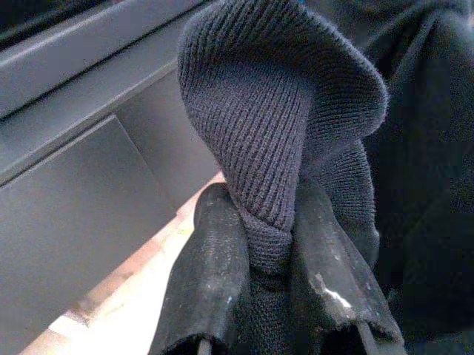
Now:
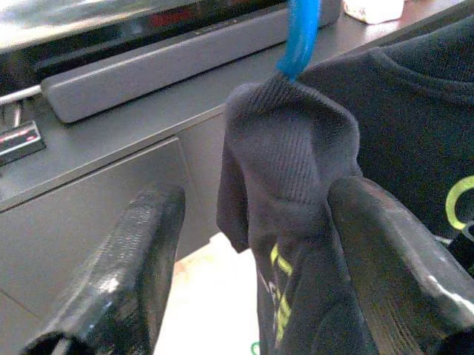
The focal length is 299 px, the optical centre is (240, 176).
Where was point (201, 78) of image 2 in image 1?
[130, 50]
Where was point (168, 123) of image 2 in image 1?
[102, 102]
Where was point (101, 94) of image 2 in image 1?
[22, 84]
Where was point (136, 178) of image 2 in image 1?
[81, 165]
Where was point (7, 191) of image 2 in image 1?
out of view
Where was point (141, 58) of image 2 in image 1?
[58, 37]
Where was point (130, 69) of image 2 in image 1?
[48, 52]
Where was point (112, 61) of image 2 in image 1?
[25, 46]
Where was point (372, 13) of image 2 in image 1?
out of view
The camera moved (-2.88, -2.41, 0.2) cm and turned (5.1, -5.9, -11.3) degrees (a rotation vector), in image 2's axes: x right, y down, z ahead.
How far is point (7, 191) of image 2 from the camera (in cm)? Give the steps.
Match in image 1: out of view, so can't triangulate
Estimated depth ≈ 47.0 cm
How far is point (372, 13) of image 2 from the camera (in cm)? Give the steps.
Match in image 1: out of view, so can't triangulate
Estimated depth ≈ 82.3 cm
